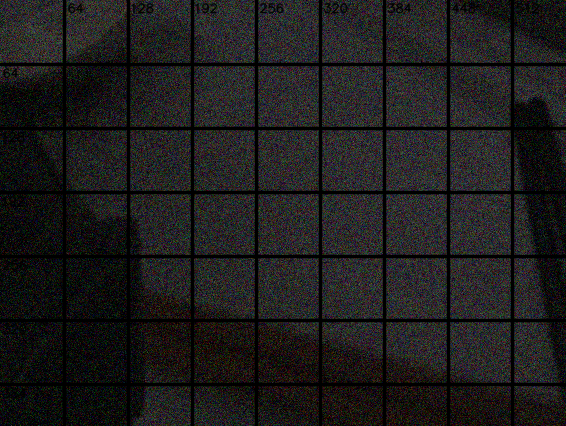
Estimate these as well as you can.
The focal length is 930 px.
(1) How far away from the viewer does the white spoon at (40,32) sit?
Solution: 11.0 inches
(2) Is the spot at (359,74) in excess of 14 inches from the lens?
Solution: no
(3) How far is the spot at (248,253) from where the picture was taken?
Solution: 8.4 inches
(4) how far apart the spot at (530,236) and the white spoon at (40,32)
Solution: 6.3 inches
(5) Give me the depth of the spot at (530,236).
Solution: 7.8 inches
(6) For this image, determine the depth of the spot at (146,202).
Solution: 9.2 inches
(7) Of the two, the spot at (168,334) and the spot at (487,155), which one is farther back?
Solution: the spot at (487,155)
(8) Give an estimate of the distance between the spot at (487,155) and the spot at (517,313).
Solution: 1.9 inches
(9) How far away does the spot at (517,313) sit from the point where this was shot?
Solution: 7.3 inches
